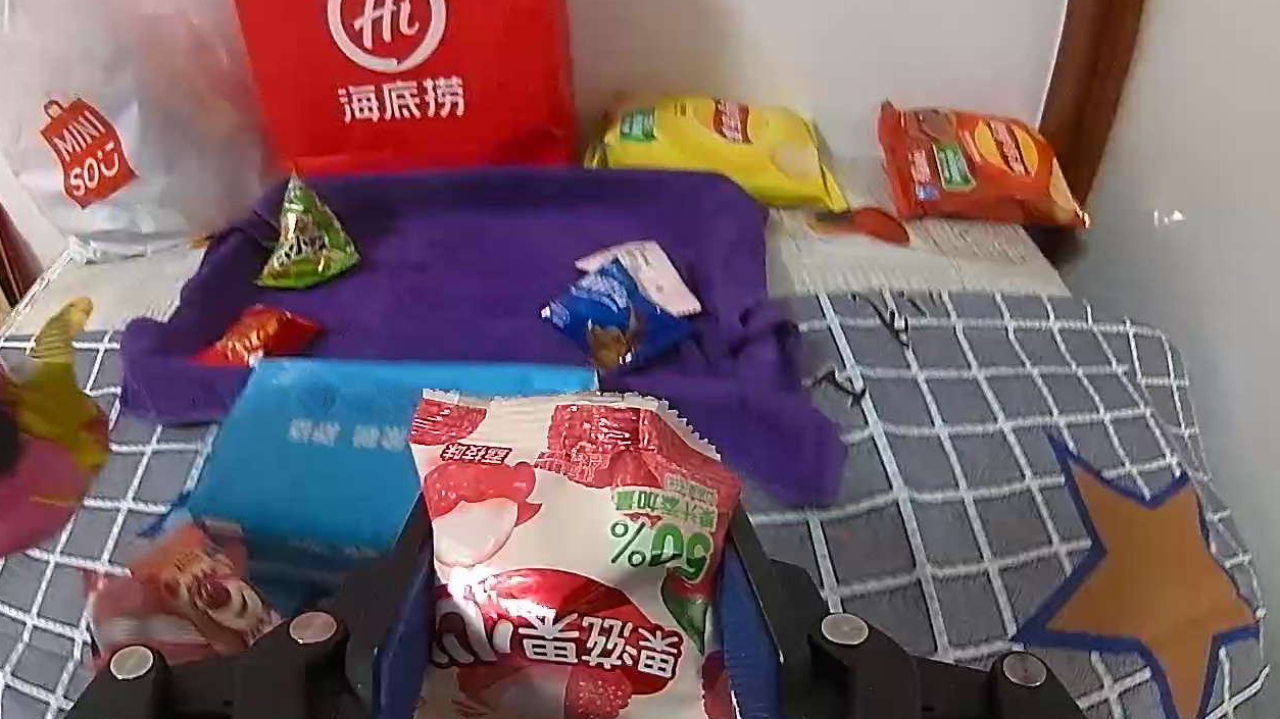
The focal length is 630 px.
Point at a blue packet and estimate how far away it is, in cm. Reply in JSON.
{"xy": [603, 310], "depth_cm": 31.9}
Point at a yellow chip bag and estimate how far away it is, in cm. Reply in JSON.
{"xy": [768, 149], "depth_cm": 43.3}
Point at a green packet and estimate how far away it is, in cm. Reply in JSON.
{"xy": [313, 250], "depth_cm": 38.0}
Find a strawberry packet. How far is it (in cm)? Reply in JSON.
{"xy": [575, 682], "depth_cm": 8.8}
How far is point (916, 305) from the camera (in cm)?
34.1
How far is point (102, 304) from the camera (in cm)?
39.7
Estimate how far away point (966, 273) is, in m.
0.380
